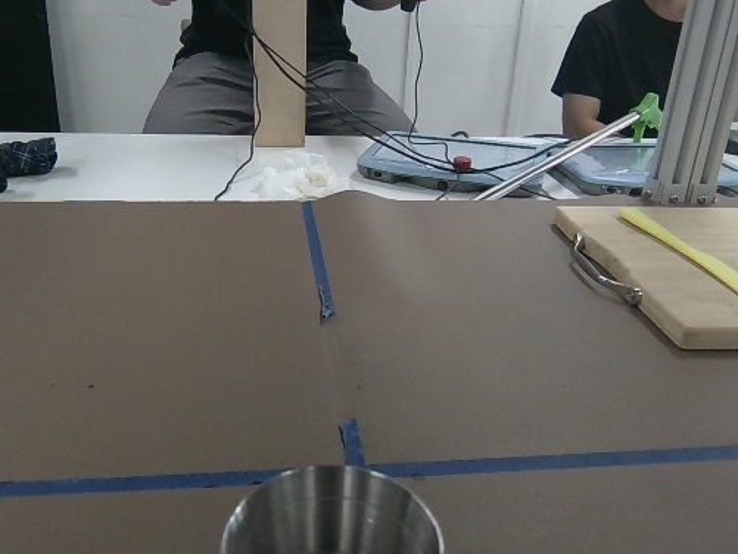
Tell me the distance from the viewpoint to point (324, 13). 1569 millimetres
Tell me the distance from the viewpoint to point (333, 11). 1586 millimetres
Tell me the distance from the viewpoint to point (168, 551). 291 millimetres
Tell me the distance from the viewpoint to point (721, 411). 405 millimetres
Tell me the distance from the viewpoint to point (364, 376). 418 millimetres
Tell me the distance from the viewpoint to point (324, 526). 173 millimetres
